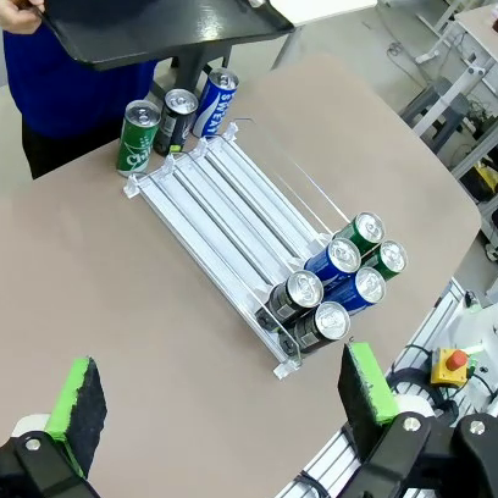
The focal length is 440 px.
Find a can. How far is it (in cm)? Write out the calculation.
Location: (143, 115)
Edge pixels: (121, 134), (151, 142)
Size in pixels = sqrt((151 - 121)**2 + (142 - 134)**2) = 31 px
True size ~ 4.4 cm
Depth = focal length * true size / size in pixels = 440 * 4.4 / 31 = 62.5 cm
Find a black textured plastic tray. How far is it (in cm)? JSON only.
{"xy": [119, 12], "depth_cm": 61.0}
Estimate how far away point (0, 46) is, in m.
1.936
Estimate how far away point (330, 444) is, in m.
0.730
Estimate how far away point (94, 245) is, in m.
0.644
